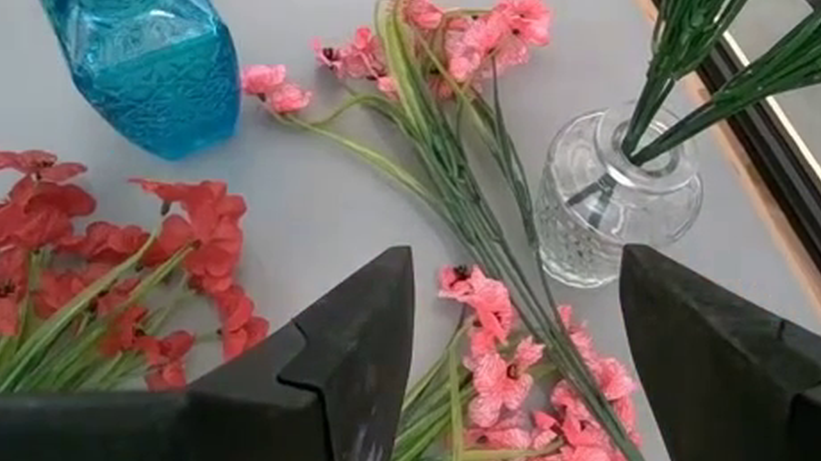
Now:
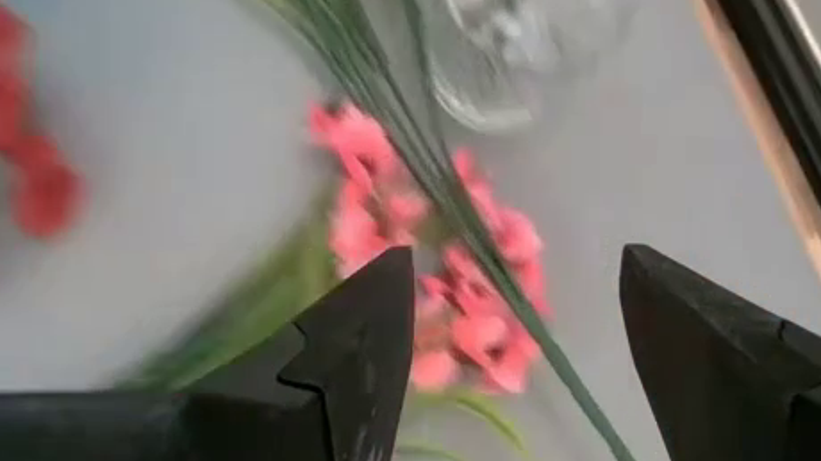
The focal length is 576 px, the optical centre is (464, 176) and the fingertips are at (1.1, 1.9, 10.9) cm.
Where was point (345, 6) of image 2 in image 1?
[468, 187]
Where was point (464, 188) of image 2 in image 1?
[568, 336]
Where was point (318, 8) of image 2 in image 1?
[447, 189]
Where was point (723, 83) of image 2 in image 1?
[772, 245]
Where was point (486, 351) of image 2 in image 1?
out of view
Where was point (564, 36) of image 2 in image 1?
[647, 219]
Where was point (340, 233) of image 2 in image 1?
[477, 373]
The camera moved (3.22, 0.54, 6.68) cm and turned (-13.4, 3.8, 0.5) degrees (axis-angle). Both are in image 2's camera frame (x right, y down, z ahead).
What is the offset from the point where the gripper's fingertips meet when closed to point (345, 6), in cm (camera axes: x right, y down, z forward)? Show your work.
In image 1: (468, 187)
Lens distortion: small
Without the rotation = (468, 187) rotated by (13.4, -3.8, -0.5) degrees = (429, 50)
Shift in x = 429 − 345 = 84 px
Pixels from centre = 429 − 464 = -35 px
Depth = (focal length × move right − pixels from centre × move ahead) / shift = (576 × 3.22 − (-35) × 6.68) / 84 = (1854.72 − (-233.8)) / 84 = 2088.52 / 84 = 24.9 cm
Right of the camera = (x − centre x) × depth / focal length = (345 − 464) × 24.9 / 576 = -5.1 cm
Down from the camera = (y − centre y) × depth / focal length = (6 − 176) × 24.9 / 576 = -7.3 cm
Offset = (right, down, depth) − fingertips = (-5.1, -7.3, 24.9) − (1.1, 1.9, 10.9) = (-6.2, -9.2, 14.0) cm
Between the fingers? no
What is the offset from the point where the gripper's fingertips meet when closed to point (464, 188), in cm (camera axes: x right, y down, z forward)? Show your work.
In image 1: (568, 336)
Lens distortion: small
Without the rotation = (568, 336) rotated by (13.4, -3.8, -0.5) degrees = (527, 196)
Shift in x = 527 − 464 = 63 px
Pixels from centre = 527 − 464 = 63 px
Depth = (focal length × move right − pixels from centre × move ahead) / shift = (576 × 3.22 − 63 × 6.68) / 63 = (1854.72 − 420.84) / 63 = 1433.88 / 63 = 22.8 cm
Right of the camera = (x − centre x) × depth / focal length = (464 − 464) × 22.8 / 576 = 0.0 cm
Down from the camera = (y − centre y) × depth / focal length = (188 − 176) × 22.8 / 576 = 0.5 cm
Offset = (right, down, depth) − fingertips = (0.0, 0.5, 22.8) − (1.1, 1.9, 10.9) = (-1.1, -1.4, 11.9) cm
Between the fingers? no
